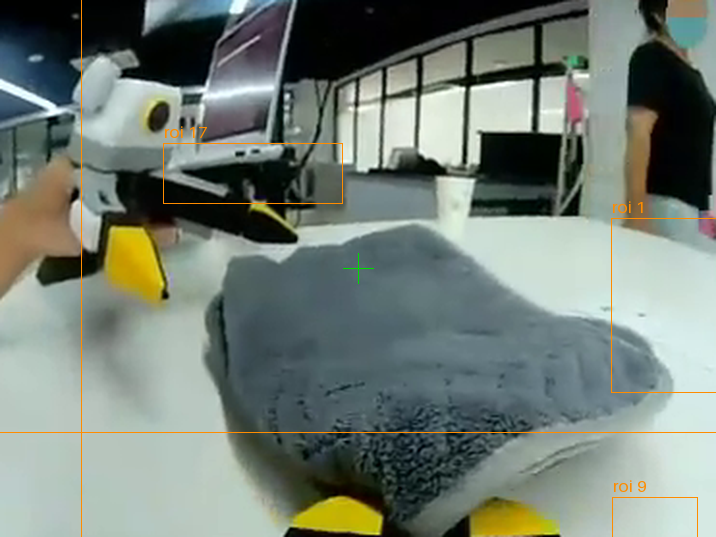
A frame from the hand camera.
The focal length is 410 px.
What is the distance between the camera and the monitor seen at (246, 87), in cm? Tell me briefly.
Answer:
Maybe 57 centimetres.
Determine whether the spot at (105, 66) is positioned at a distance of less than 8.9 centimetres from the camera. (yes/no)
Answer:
No.
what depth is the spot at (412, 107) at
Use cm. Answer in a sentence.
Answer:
That's 506 centimetres.
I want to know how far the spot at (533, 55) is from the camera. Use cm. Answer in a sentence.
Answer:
I'd say 334 centimetres.
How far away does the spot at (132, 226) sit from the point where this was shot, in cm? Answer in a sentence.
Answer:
I'd estimate 18 centimetres.
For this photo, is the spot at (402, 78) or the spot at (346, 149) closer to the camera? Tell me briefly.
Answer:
Looks like the spot at (402, 78).
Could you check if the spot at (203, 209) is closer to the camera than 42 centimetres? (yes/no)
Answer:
Yes.
